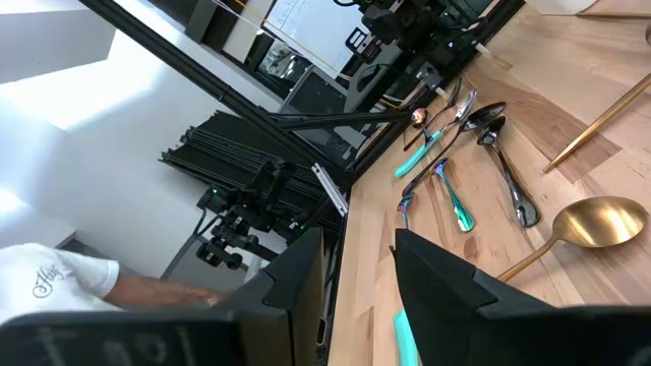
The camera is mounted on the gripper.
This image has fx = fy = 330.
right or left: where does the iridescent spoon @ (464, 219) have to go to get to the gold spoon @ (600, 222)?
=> Right.
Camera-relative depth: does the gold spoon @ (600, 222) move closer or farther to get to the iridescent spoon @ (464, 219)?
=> Farther.
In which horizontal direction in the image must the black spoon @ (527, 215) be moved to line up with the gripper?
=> Left.
